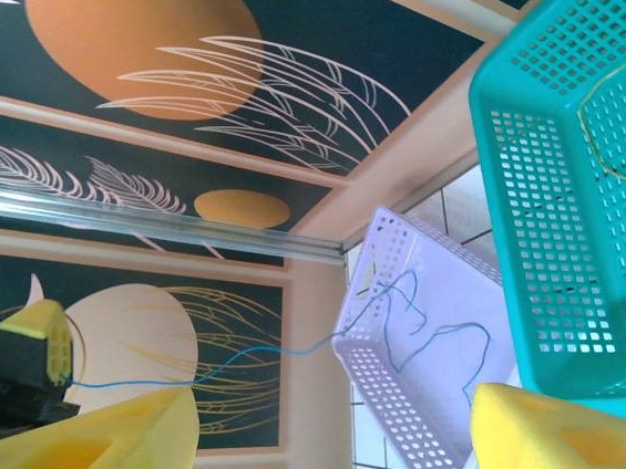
What's the z-distance of the spot at pixel 217,273 from the camera?

Approximately 34.3 inches.

Does the spot at pixel 70,214 or the spot at pixel 545,277 sit farther from the camera?

The spot at pixel 70,214.

The spot at pixel 500,329 — depth?

Approximately 20.1 inches.

Who's farther from the camera here, the spot at pixel 605,343 or the spot at pixel 435,44?

The spot at pixel 435,44.

What's the depth of the spot at pixel 44,230 in this frame?

Approximately 30.2 inches.

Could you tell me how far apart the spot at pixel 605,343 and the spot at pixel 500,329 really are?

Approximately 5.6 inches.

